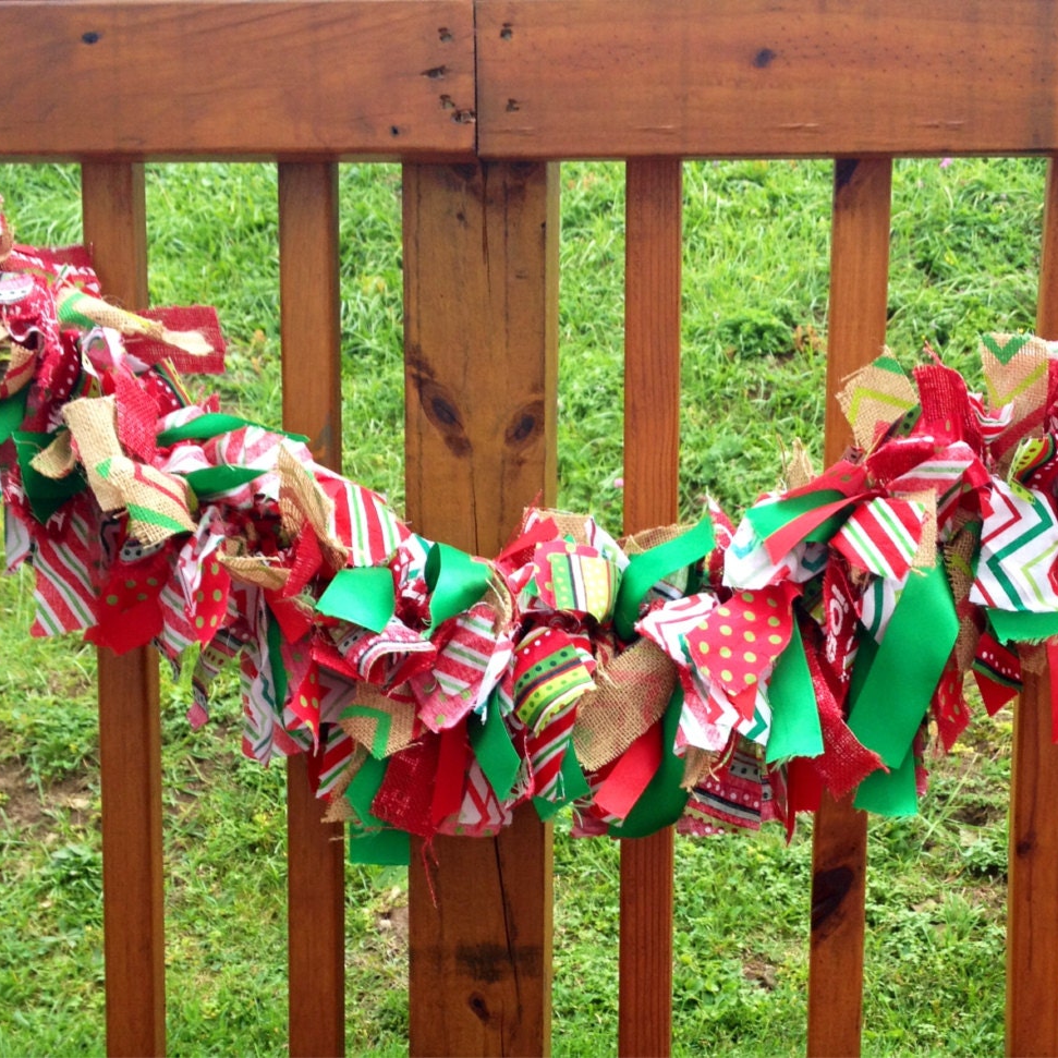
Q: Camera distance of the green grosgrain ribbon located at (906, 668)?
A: 131 centimetres.
